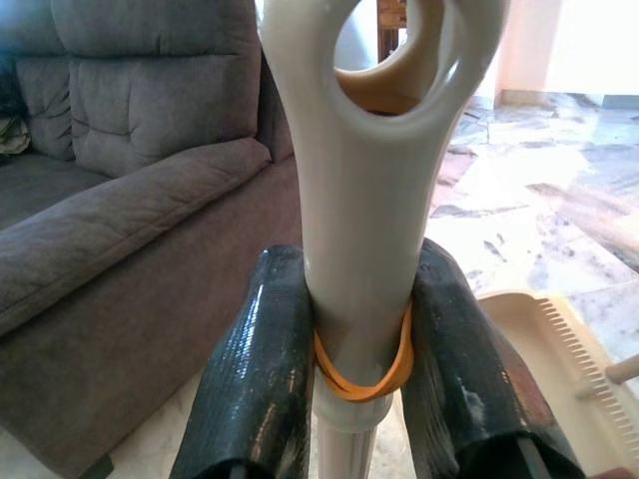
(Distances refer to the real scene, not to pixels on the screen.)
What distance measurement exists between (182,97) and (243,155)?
0.176 meters

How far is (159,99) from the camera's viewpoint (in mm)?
902

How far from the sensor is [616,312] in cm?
105.1

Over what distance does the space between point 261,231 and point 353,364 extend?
0.889 metres

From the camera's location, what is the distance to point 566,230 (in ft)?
4.469

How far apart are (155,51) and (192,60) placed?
0.111 meters

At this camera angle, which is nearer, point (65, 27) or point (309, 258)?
point (309, 258)

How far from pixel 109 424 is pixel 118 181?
47.7cm

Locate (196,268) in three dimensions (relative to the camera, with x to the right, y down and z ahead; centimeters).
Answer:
(-26.0, 6.2, 84.1)

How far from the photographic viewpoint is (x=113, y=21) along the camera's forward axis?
92.4 cm

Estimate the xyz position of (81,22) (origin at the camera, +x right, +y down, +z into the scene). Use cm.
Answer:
(-59.5, -53.4, 100.8)

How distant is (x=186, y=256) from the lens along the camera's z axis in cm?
81.7

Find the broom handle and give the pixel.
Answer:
(374, 201)

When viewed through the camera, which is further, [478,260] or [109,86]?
[478,260]

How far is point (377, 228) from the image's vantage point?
62mm

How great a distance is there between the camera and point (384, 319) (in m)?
0.074

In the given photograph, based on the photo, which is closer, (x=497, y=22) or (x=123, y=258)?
(x=497, y=22)

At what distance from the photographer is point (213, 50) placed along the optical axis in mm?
832
